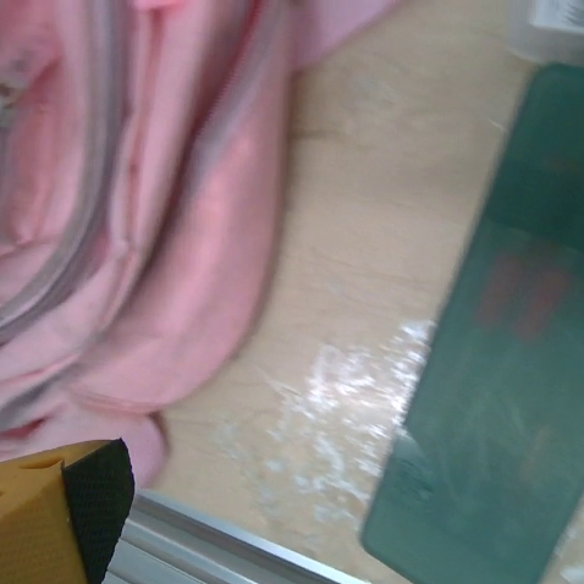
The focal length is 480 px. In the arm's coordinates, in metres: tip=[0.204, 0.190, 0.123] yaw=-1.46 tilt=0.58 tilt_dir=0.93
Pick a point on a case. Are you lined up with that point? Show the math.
Case: at (560, 341)
Spot straight below the gripper: (475, 362)
Gap right in the image ≈ 0.028 m
Gap up in the image ≈ 0.010 m
Image right, in the arm's axes = (cos(yaw), sin(yaw)) = (cos(-1.46), sin(-1.46)) = (0.111, -0.994)
Image up, in the arm's axes = (-sin(yaw), cos(yaw)) = (0.994, 0.111)
Move = gap right * image right + gap up * image up = 0.028 * (0.111, -0.994) + 0.010 * (0.994, 0.111) = (0.013, -0.027) m
New position = tip + move = (0.204, 0.190) + (0.013, -0.027) = (0.217, 0.163) m
Length of the move = sqrt(0.013^2 + (-0.027)^2) = 0.030 m
Lined up (within 0.02 m)? 0.030 >= 0.02, so no
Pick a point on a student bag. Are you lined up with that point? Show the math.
Student bag: at (158, 185)
Spot straight below the gripper: (475, 362)
Gap right in the image ≈ -0.118 m
Gap up in the image ≈ 0.067 m
Image right, in the arm's axes = (cos(yaw), sin(yaw)) = (cos(-1.46), sin(-1.46)) = (0.111, -0.994)
Image up, in the arm's axes = (-sin(yaw), cos(yaw)) = (0.994, 0.111)
Move = gap right * image right + gap up * image up = -0.118 * (0.111, -0.994) + 0.067 * (0.994, 0.111) = (0.054, 0.125) m
New position = tip + move = (0.204, 0.190) + (0.054, 0.125) = (0.258, 0.315) m
Length of the move = sqrt(0.054^2 + 0.125^2) = 0.136 m
Lined up (within 0.02 m)? 0.136 >= 0.02, so no
